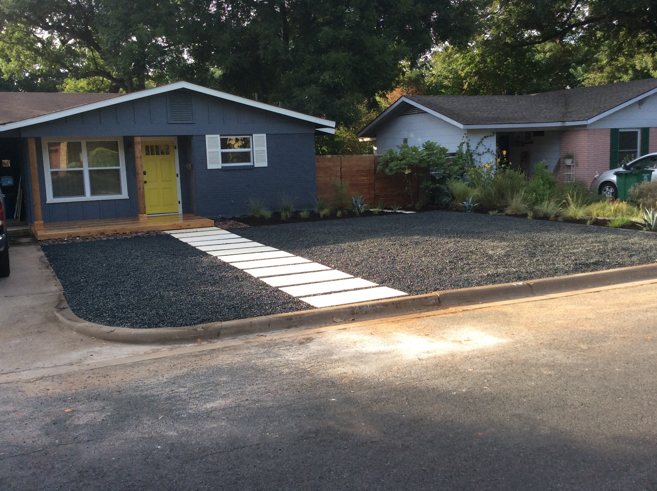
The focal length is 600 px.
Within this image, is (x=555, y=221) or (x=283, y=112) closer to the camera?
(x=555, y=221)

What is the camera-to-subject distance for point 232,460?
365cm

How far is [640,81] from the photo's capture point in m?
23.7

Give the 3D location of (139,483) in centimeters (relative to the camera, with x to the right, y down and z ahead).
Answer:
(-108, 136, 340)

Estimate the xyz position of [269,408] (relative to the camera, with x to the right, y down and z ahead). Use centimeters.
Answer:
(-44, 121, 441)

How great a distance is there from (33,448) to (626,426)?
12.7ft

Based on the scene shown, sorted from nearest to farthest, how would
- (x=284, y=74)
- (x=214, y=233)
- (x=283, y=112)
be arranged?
(x=214, y=233), (x=283, y=112), (x=284, y=74)

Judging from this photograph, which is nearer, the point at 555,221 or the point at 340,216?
the point at 555,221

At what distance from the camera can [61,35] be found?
101ft

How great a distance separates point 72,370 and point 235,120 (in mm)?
12237

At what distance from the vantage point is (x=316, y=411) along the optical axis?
4348mm

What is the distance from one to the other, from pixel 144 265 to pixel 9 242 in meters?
5.53

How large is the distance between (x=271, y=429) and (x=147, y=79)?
24.9 m

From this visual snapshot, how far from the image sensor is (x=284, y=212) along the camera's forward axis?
16.8 metres

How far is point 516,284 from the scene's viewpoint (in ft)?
26.2

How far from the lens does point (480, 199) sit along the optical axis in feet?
56.9

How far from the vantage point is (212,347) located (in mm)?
6075

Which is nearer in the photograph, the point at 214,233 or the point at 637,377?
the point at 637,377

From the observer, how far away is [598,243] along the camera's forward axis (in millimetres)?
10910

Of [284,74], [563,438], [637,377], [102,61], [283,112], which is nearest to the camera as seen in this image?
[563,438]

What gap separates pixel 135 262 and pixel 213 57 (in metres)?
16.7

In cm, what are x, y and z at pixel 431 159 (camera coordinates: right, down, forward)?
(325, -270, 1883)

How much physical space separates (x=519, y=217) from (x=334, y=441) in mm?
12549
